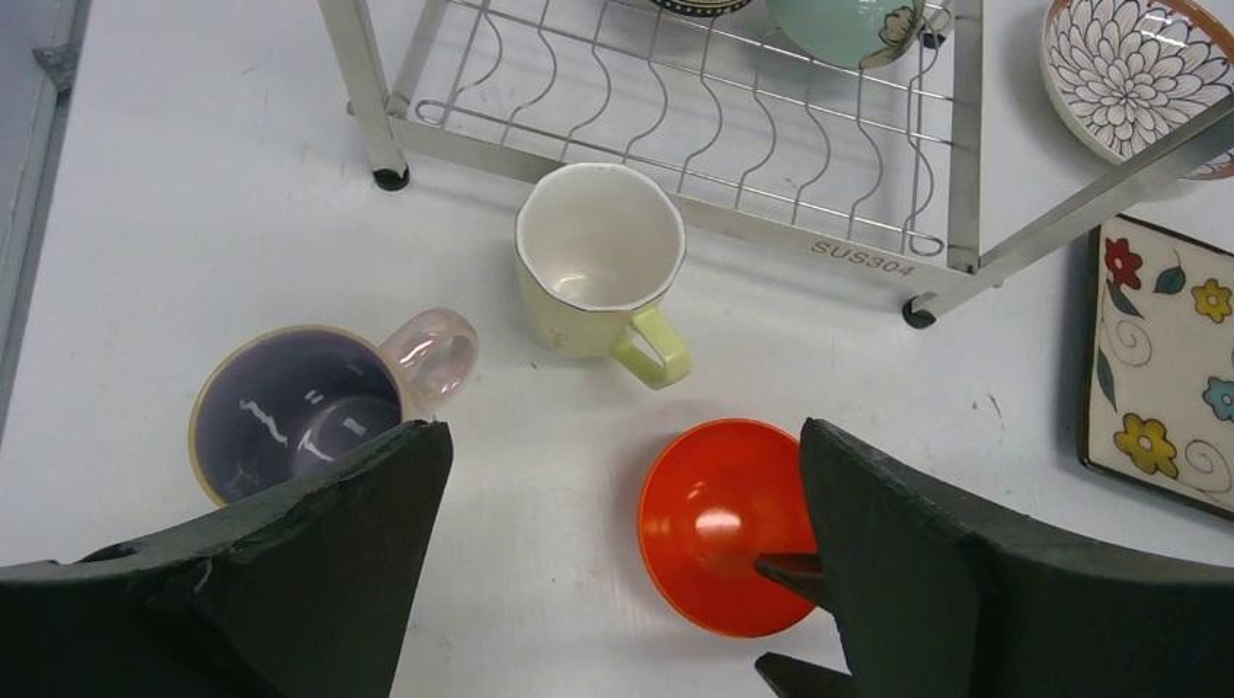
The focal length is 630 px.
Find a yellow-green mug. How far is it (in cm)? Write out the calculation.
Pixel: (597, 224)
Edges: (596, 163), (605, 354)
Span in pixels = sqrt((605 - 596)^2 + (354 - 163)^2) = 191 px
Actual span: about 10.2 cm
Distance from the camera = focal length * actual span / span in pixels = 630 * 10.2 / 191 = 33.6 cm
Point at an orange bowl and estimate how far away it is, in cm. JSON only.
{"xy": [722, 502], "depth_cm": 35.5}
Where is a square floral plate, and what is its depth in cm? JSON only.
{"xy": [1159, 425], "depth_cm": 43.1}
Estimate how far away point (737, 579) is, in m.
0.34
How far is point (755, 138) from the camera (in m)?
0.47
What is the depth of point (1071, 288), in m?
0.47
